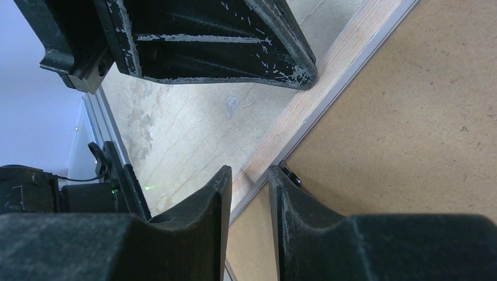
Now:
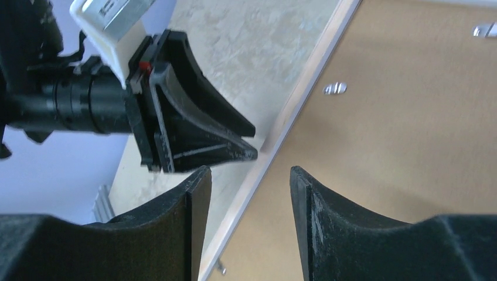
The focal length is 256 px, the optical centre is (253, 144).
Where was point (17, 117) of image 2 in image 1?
moved
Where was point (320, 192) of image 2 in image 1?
on the gripper
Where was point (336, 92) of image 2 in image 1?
out of view
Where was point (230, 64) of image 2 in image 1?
out of view
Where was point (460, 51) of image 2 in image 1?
out of view
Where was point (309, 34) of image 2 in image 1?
out of view
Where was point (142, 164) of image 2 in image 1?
moved
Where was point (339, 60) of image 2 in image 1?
out of view
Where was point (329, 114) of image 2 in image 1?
out of view
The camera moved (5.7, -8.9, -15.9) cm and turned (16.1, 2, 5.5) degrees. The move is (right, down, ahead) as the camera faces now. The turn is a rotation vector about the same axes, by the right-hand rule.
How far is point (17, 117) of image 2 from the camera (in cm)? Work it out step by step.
Same point in image 1: it moved, so can't triangulate
Depth by eye ≈ 19.3 cm
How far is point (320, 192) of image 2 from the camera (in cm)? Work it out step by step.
Same point in image 1: it moves with the camera, so can't triangulate
Depth by eye ≈ 10.1 cm
